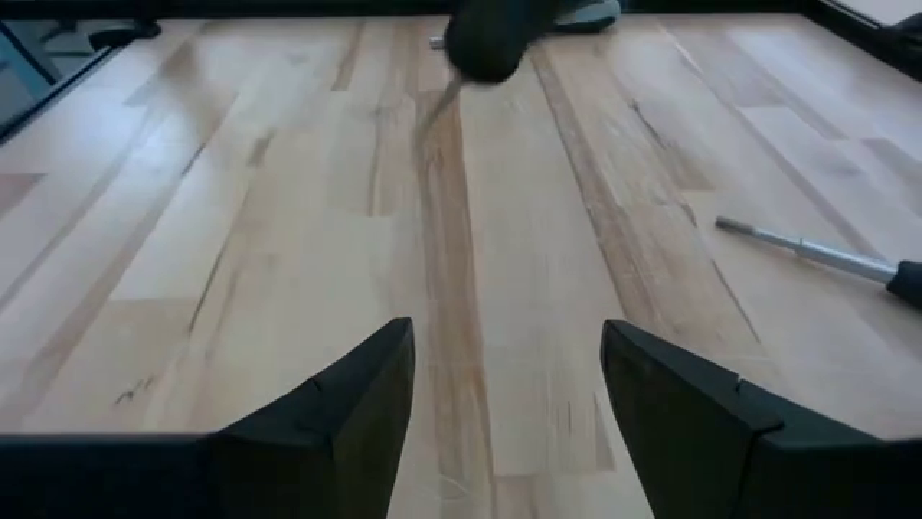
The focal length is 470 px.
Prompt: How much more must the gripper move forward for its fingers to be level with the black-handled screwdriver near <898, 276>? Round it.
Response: It's 11 cm.

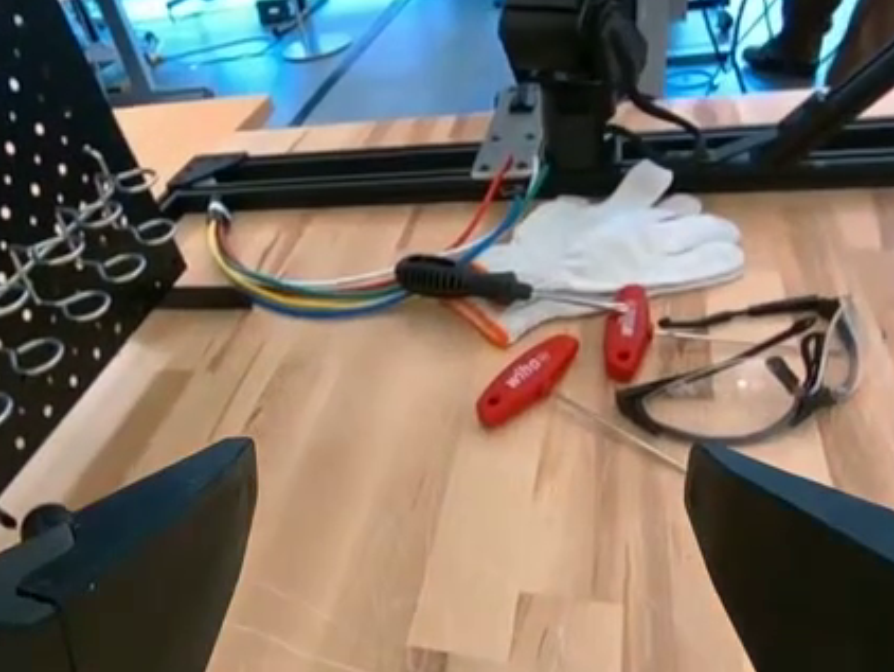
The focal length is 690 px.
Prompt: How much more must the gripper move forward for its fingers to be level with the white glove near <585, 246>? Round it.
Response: It's 36 cm.

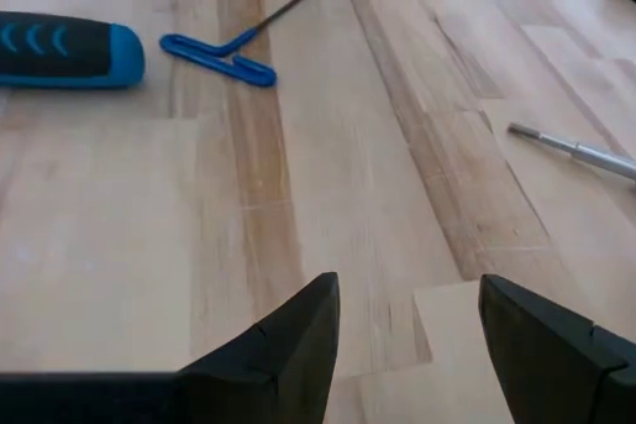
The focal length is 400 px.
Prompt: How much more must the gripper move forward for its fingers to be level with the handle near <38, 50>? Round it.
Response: It's 11 cm.

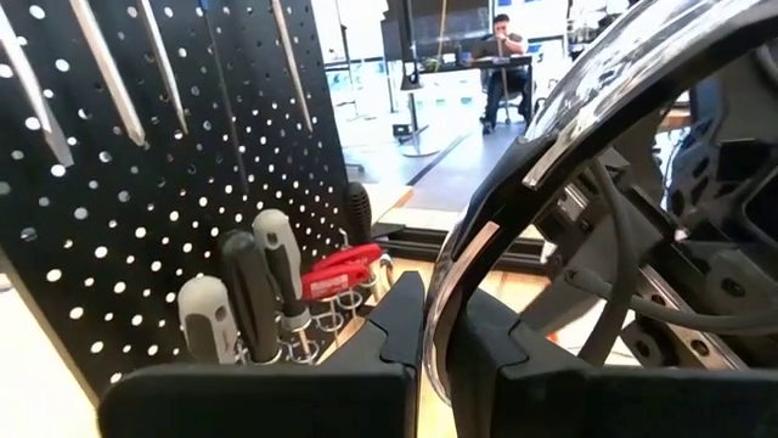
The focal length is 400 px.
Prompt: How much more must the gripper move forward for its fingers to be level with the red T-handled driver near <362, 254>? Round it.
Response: It's 26 cm.

